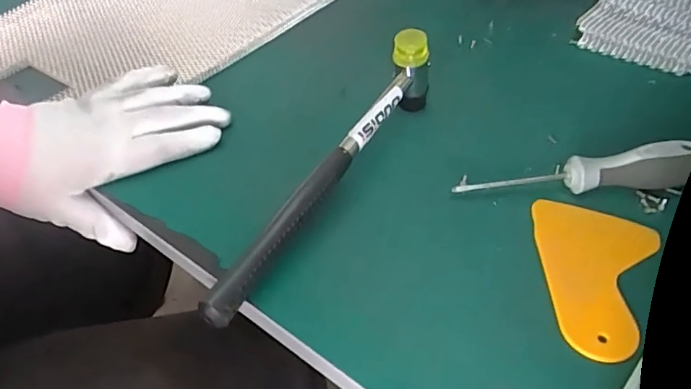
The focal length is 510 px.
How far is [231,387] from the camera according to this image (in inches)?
17.04

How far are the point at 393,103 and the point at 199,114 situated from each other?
0.145 meters

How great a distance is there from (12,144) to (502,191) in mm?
322

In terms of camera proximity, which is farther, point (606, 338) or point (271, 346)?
point (271, 346)

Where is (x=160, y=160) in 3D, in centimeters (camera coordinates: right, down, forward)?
(-13.0, -2.4, 36.1)

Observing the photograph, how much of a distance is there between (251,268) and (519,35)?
354 mm

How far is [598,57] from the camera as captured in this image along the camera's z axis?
44.4cm

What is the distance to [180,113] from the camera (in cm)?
38.1

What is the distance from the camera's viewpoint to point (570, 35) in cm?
46.5

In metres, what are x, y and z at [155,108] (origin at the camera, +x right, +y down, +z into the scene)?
(-0.140, -0.064, 0.378)

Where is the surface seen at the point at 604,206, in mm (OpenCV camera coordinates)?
(164, 8, 325)

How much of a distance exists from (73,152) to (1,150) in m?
0.042

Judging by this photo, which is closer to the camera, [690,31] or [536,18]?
[690,31]

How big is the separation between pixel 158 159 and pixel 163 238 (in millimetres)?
66

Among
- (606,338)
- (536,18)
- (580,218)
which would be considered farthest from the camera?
(536,18)

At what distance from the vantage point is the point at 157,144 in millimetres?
362

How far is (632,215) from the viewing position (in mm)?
317

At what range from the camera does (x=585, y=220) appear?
0.311 meters

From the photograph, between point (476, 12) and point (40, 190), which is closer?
point (40, 190)

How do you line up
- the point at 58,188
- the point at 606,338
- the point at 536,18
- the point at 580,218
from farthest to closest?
the point at 536,18 → the point at 58,188 → the point at 580,218 → the point at 606,338

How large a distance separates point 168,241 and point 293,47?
0.253m

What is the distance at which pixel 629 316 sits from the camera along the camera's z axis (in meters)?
0.264

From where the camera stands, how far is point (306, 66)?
1.616 ft
